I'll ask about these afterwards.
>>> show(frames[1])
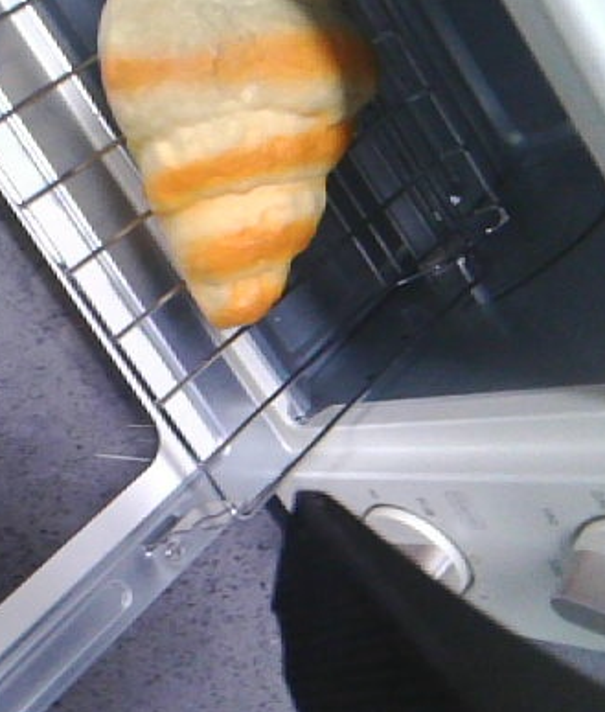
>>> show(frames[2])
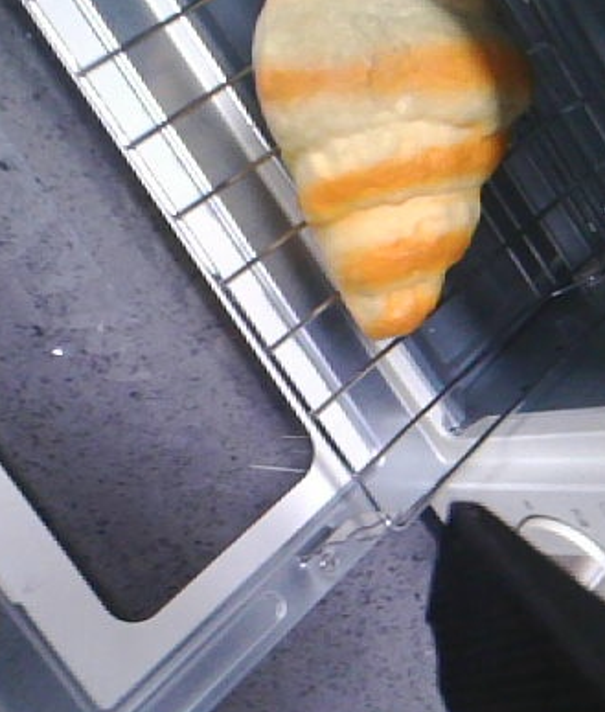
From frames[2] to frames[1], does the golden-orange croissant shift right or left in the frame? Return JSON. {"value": "left"}
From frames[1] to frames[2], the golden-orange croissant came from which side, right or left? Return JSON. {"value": "left"}
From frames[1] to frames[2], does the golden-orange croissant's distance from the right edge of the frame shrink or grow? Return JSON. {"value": "shrink"}
